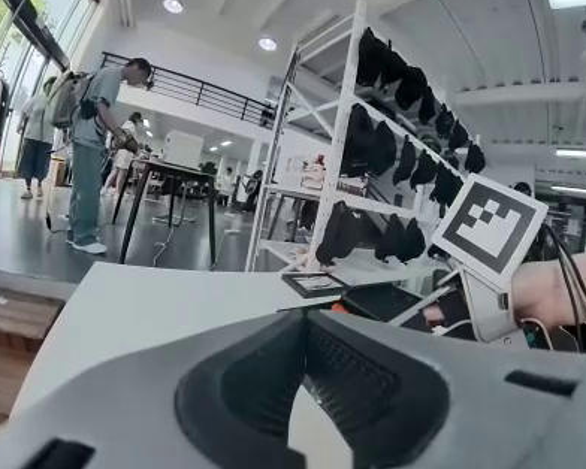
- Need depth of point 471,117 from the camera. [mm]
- 2778 millimetres.
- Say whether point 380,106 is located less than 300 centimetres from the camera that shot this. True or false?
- True.
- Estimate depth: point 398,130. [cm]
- 99.6 centimetres.
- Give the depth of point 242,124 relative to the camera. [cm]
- 570.9 centimetres.
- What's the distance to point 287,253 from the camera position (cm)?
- 118.2 centimetres.
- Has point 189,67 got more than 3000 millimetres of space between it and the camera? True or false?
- True.
